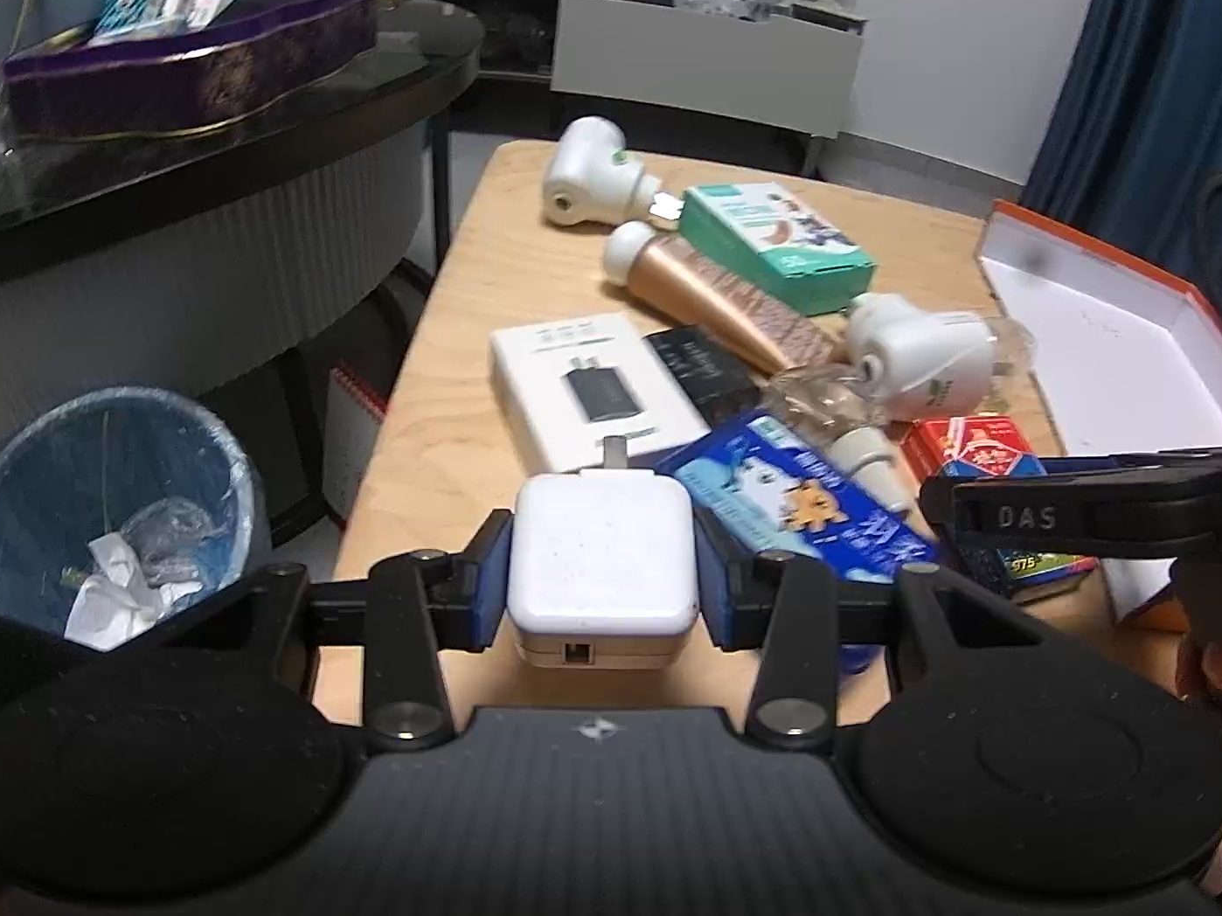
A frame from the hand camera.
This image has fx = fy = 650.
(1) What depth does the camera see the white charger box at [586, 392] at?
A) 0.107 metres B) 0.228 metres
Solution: B
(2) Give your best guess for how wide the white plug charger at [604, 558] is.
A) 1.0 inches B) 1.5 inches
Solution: B
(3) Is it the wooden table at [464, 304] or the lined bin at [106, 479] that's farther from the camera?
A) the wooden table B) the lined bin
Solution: B
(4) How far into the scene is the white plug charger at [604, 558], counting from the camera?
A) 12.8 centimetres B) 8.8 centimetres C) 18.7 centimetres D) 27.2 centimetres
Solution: A
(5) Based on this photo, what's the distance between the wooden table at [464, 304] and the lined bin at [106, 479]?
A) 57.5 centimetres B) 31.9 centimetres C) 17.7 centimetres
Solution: B
